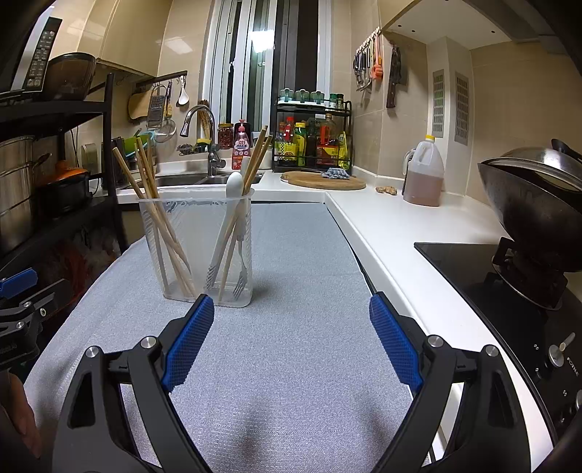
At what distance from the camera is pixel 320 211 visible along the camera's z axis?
0.652m

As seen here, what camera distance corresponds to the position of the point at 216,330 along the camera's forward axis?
0.819 ft

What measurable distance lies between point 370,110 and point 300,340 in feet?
3.095

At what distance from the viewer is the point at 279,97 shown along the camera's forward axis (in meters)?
0.990

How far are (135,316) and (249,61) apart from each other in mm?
1459

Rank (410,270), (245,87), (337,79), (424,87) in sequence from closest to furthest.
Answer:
(410,270)
(424,87)
(337,79)
(245,87)

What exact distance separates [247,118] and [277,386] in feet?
4.506

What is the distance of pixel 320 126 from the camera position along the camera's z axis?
3.483 ft

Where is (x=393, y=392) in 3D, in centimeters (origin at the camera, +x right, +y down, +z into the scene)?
(10.4, 15.7, 16.9)

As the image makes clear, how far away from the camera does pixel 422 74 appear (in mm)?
613

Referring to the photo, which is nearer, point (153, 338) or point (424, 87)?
point (153, 338)

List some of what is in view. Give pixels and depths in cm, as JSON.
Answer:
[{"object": "white spoon", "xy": [232, 204], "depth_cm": 24.0}]

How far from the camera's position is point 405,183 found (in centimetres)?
74.8

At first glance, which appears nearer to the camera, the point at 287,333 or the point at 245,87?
the point at 287,333

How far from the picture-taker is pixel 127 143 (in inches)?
33.55

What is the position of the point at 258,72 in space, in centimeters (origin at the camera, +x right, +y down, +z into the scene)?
(-20.2, -102.4, 108.9)

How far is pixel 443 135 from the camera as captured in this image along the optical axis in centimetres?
62.9

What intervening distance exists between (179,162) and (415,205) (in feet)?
4.153
